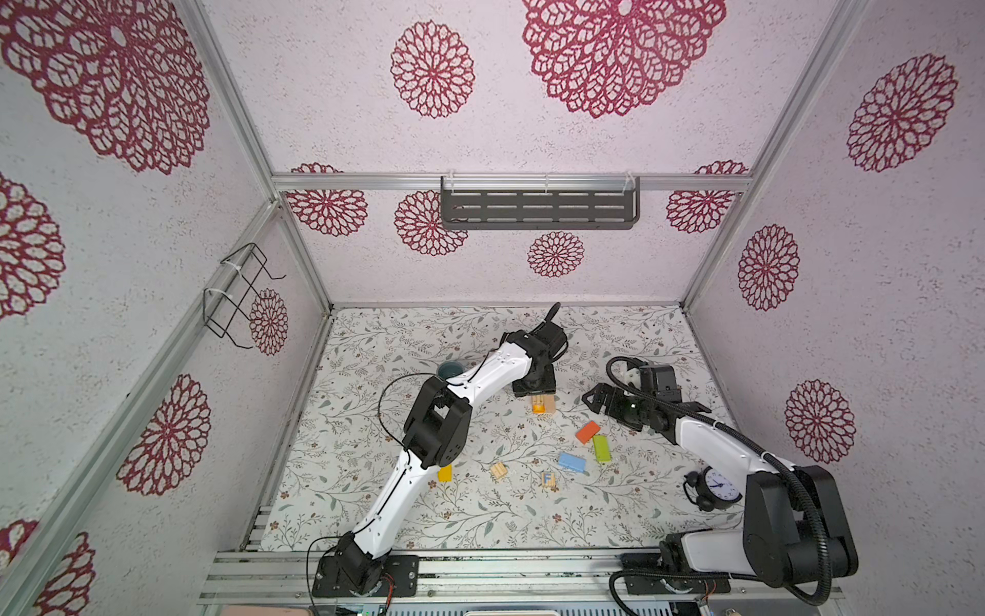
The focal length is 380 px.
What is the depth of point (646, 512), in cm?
83.9
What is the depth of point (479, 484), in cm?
87.5
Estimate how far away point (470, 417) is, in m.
0.608
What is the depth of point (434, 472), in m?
0.633
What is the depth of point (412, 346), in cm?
113.5
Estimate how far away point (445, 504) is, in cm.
85.8
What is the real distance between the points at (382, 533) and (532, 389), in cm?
41.6
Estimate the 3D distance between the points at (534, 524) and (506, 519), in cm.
6.1
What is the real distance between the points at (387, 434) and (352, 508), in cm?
35.9
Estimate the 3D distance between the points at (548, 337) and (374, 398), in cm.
51.0
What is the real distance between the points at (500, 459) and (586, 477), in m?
0.203
